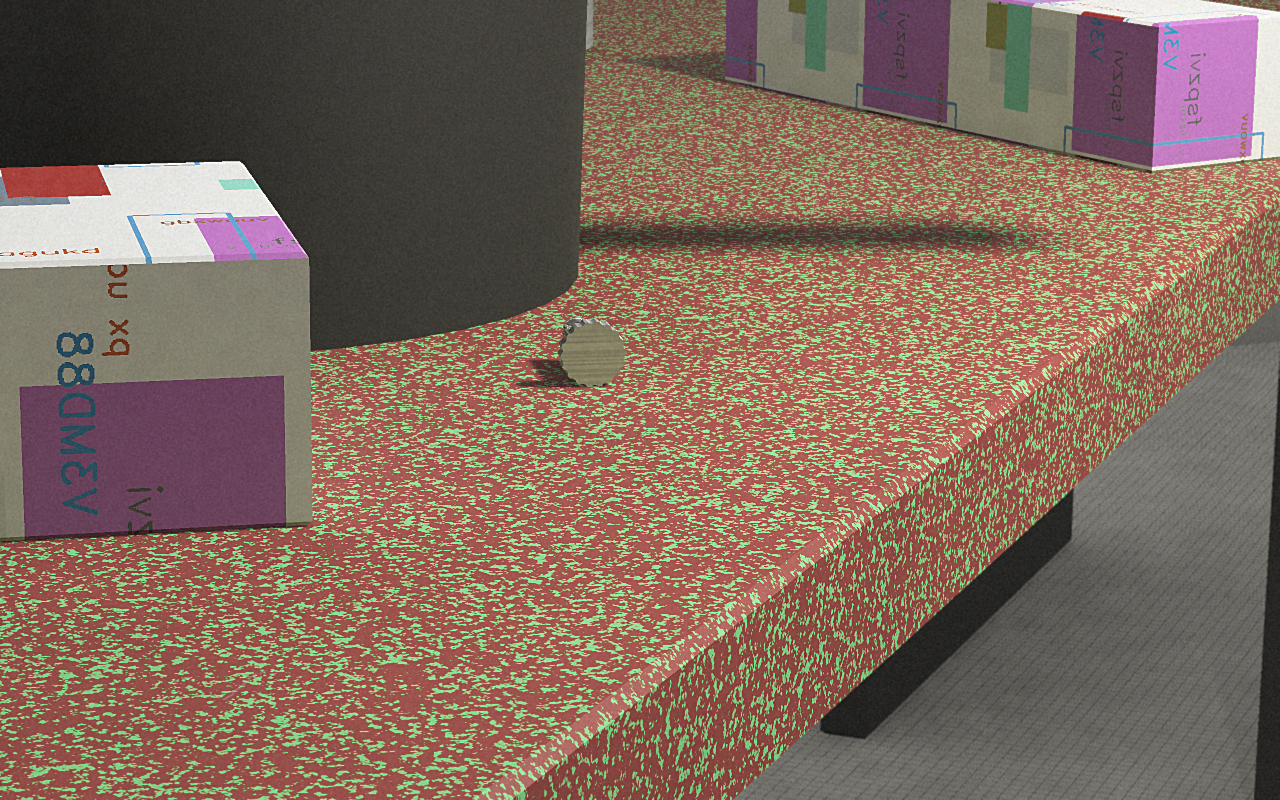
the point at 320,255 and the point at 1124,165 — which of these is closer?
the point at 320,255

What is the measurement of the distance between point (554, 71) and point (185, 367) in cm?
17.8

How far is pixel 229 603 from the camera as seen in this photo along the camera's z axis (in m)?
0.457

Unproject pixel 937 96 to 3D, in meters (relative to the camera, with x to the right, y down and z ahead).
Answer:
(0.080, -0.082, 0.882)

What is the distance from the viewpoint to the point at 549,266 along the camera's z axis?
0.655m

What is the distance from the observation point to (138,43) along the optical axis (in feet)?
1.935

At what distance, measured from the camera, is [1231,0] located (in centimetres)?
118.3

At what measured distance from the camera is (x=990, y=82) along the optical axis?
33.98 inches

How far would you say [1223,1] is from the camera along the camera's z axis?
3.870 ft

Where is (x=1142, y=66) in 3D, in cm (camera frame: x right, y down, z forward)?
(12.5, -8.3, 81.3)

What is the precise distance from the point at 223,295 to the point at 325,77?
124mm

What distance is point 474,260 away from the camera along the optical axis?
63.0 centimetres

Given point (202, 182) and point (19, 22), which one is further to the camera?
point (19, 22)

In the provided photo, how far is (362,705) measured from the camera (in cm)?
41.5

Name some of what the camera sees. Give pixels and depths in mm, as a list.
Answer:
- bolt (591, 351): 584 mm

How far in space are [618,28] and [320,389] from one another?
0.520m

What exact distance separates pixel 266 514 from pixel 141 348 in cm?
3.2

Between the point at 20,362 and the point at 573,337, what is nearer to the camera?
the point at 20,362
